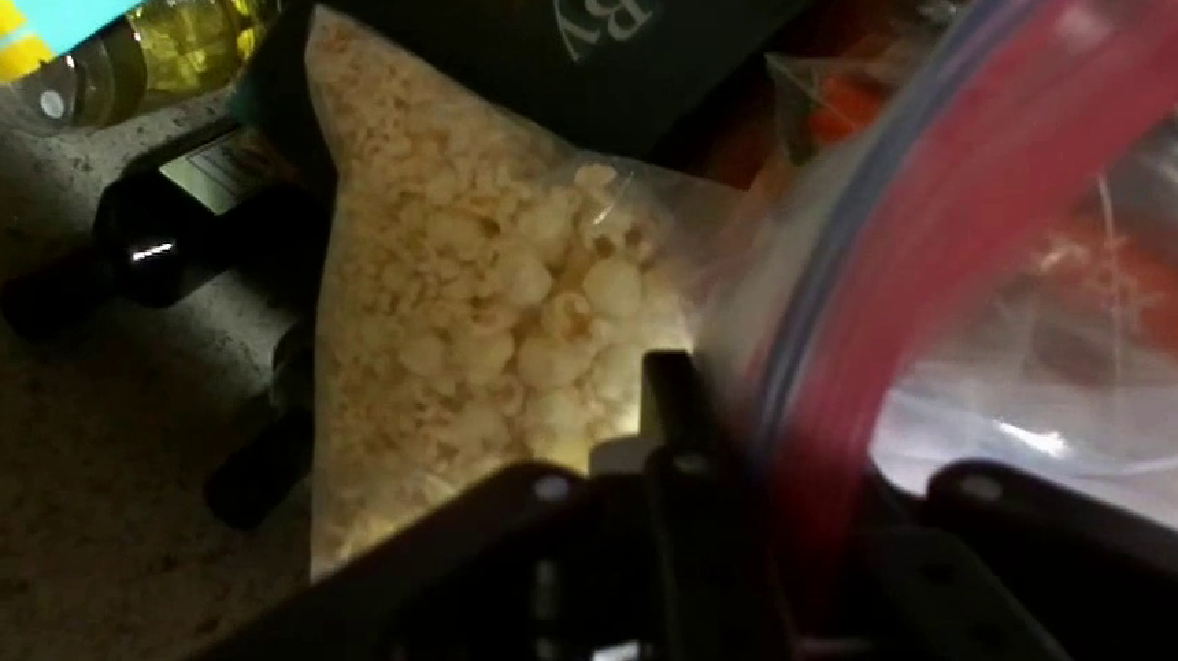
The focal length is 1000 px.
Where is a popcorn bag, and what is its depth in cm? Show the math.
Location: (473, 318)
Edge pixels: (320, 297), (682, 294)
Size in pixels = sqrt((682 - 320)^2 + (297 - 294)^2) = 362 px
Real size ≈ 9.1 cm
Depth = focal length * real size / size in pixels = 1000 * 9.1 / 362 = 25.1 cm
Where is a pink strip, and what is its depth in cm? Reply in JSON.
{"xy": [952, 207], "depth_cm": 12.2}
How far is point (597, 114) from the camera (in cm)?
28.1
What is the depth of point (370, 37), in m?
0.261
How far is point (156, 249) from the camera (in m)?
0.499
